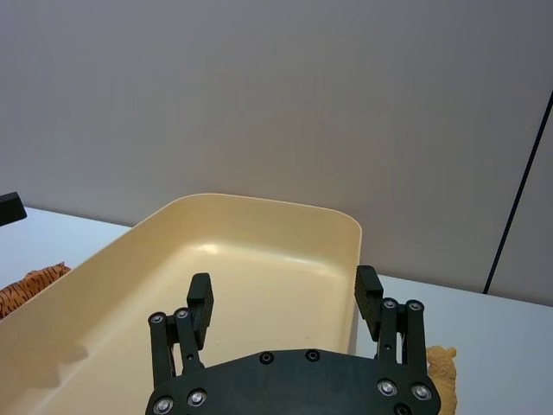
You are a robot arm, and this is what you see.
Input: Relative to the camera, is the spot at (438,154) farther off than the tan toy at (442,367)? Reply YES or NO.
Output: YES.
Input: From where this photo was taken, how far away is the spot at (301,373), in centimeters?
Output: Its depth is about 10.9 cm.
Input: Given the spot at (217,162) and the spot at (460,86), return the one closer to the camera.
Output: The spot at (460,86) is closest.
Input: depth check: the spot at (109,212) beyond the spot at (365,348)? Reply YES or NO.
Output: YES.
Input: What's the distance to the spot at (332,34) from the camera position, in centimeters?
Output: Maybe 34.6 cm.
